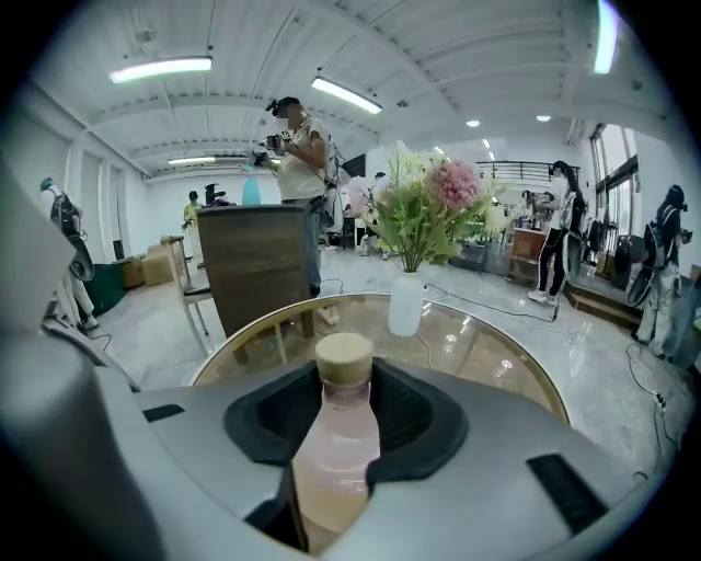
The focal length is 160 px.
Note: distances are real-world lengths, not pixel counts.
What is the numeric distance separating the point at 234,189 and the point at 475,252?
233.98 inches

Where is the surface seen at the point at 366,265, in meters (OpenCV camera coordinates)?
(0.279, -0.220, 2.607)

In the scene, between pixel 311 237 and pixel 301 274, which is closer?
pixel 301 274

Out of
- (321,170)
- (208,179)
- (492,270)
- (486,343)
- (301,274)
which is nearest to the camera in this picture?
(486,343)

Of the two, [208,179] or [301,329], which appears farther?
[208,179]

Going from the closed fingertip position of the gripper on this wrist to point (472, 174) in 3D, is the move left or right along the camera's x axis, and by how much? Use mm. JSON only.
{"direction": "right", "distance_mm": 144}

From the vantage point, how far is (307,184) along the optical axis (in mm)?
1030

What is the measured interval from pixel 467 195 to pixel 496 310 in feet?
5.174

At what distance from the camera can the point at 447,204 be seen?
16.4 cm

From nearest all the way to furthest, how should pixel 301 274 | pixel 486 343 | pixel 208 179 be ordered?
pixel 486 343, pixel 301 274, pixel 208 179

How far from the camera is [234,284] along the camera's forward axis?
62.5 centimetres

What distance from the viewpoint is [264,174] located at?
4.111 m

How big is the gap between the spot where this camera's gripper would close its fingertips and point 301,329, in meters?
0.325

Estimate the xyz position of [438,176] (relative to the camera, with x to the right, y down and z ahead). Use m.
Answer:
(0.100, -0.115, 0.154)

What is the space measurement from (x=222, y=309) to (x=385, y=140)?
418.4cm

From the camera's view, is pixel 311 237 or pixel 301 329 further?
pixel 311 237

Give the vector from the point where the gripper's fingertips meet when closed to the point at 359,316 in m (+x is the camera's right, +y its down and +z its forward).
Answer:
(0.037, 0.047, 0.338)

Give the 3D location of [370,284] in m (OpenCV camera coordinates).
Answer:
(0.246, 0.054, 1.840)

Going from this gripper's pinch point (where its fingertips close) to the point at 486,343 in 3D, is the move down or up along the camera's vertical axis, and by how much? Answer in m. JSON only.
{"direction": "down", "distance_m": 0.089}

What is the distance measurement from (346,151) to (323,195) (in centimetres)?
383.7

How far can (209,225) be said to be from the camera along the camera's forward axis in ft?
1.651

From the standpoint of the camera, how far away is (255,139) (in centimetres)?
281.1

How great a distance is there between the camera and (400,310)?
0.292 m

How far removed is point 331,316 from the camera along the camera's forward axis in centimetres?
44.2

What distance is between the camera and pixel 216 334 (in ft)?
3.110

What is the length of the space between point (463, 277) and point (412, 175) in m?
2.304

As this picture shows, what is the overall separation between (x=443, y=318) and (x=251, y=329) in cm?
45.8
